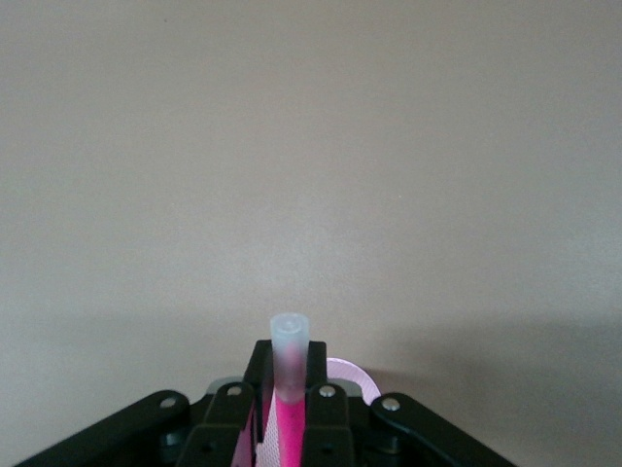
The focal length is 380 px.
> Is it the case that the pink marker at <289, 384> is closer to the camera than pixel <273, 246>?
Yes
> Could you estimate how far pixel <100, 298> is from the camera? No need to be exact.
37 cm
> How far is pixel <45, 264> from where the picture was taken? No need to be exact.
39 cm
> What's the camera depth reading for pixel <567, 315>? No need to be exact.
26 cm
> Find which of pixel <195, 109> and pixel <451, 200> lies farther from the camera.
Pixel <195, 109>
